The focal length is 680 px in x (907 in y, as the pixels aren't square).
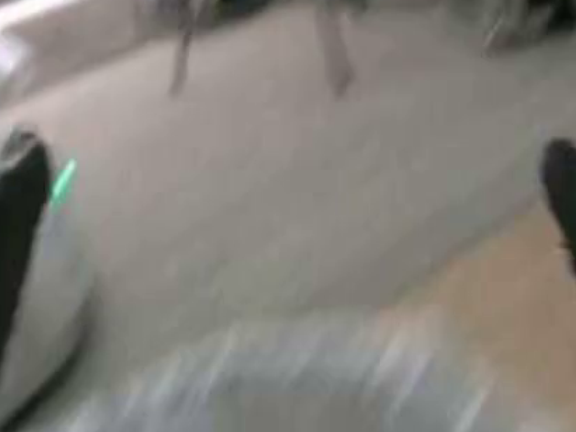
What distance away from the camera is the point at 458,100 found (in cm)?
176.1

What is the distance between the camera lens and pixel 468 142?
1.519m

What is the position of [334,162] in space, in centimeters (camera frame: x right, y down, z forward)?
(10.7, -9.9, 163.3)

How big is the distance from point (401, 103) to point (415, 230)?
66.1 centimetres

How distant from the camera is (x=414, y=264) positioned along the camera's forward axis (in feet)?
3.786

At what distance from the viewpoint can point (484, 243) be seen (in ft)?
3.778

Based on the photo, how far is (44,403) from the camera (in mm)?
1061

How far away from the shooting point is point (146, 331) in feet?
3.957

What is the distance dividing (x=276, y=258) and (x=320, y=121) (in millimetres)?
655

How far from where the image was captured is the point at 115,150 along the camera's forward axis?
2.171 m

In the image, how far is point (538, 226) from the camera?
115.4 centimetres

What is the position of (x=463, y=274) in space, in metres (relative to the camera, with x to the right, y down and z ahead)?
(0.275, 0.068, 1.097)

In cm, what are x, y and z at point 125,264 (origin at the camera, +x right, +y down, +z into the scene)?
(-35.7, 7.8, 146.1)

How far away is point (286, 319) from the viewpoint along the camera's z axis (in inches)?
43.87
